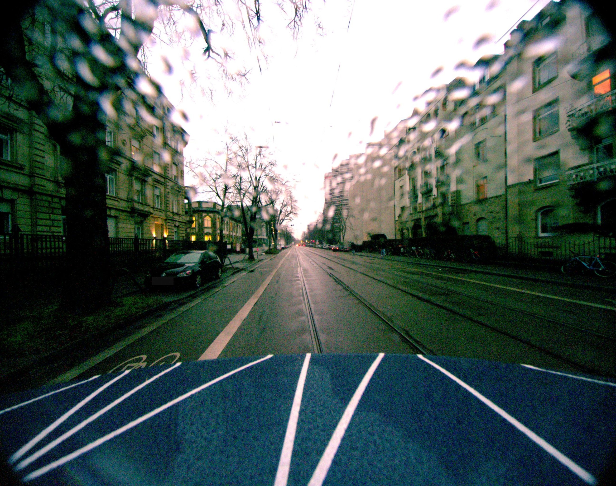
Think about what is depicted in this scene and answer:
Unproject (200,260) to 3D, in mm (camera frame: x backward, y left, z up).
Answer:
(-9227, 4625, -652)

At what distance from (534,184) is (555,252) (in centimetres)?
511

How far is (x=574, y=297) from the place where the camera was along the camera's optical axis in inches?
250

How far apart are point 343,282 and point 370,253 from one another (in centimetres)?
2221

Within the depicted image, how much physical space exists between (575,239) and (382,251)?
14.5 metres

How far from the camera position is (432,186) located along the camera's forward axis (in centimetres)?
2638

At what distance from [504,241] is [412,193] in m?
15.2

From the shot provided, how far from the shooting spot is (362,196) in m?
65.0

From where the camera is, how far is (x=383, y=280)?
31.0ft

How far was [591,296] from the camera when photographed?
21.4 feet

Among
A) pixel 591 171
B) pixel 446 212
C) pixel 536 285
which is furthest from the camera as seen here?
pixel 446 212

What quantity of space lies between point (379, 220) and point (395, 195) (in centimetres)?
1408

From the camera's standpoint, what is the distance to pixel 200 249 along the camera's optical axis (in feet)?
65.7

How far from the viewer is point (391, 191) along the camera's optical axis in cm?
4317

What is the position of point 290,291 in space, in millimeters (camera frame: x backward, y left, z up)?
(-7741, 670, -1641)

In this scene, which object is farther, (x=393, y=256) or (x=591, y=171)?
(x=393, y=256)

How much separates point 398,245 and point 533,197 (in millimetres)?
12062

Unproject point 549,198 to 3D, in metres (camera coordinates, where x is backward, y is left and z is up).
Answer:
(-14.80, -16.44, 3.23)

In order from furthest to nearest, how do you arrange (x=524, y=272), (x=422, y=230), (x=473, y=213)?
(x=422, y=230) → (x=473, y=213) → (x=524, y=272)

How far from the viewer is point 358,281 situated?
9.31m

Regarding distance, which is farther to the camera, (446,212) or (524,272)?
(446,212)

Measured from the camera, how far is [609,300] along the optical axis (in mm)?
6059

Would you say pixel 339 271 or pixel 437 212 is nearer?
pixel 339 271
